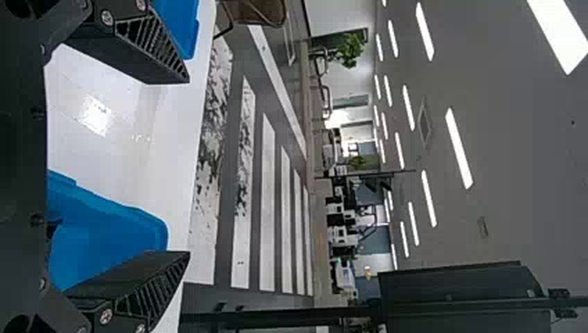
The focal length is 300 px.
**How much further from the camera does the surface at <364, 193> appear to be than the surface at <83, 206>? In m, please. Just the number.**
9.06

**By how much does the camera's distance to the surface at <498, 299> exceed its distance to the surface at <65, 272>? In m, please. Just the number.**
0.99

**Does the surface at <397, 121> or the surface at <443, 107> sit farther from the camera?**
surface at <397, 121>

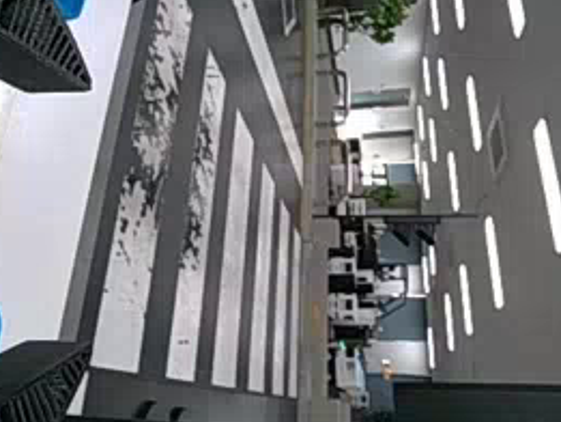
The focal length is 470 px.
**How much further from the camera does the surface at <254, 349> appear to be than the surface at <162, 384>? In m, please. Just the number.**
1.79

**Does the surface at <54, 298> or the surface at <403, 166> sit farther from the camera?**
surface at <403, 166>

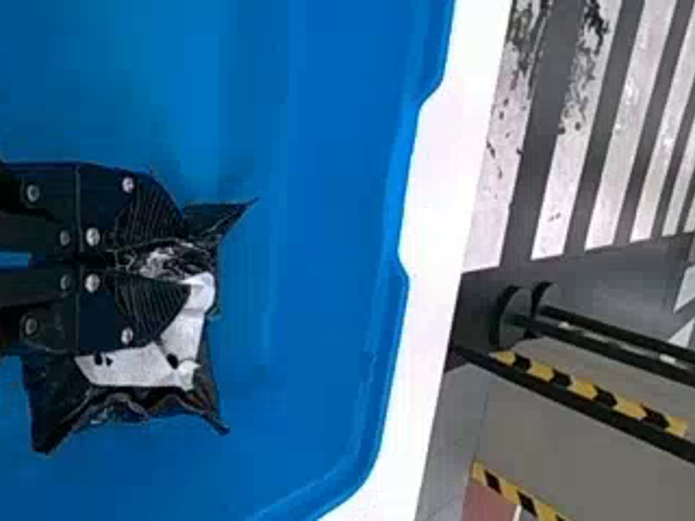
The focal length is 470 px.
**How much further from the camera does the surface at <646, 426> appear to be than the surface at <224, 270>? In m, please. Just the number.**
1.01

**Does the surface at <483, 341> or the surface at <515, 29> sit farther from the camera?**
surface at <483, 341>

